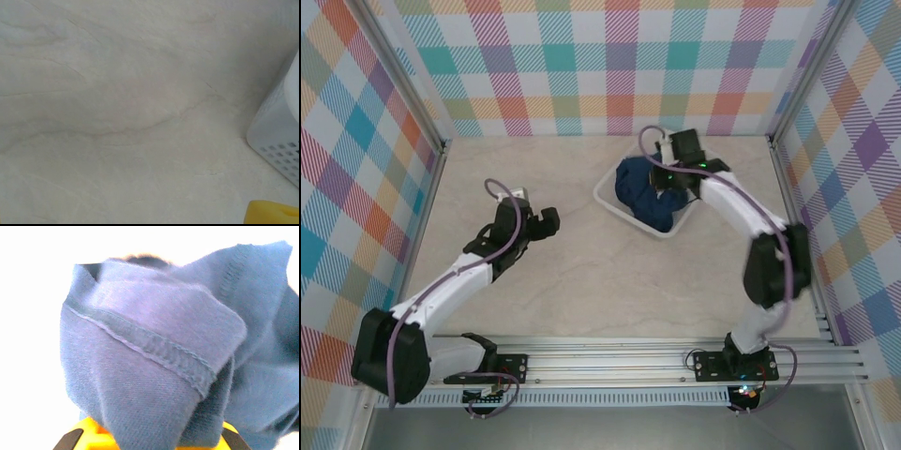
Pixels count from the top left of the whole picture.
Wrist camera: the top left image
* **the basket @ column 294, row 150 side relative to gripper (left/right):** right
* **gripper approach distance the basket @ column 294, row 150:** 0.136 m
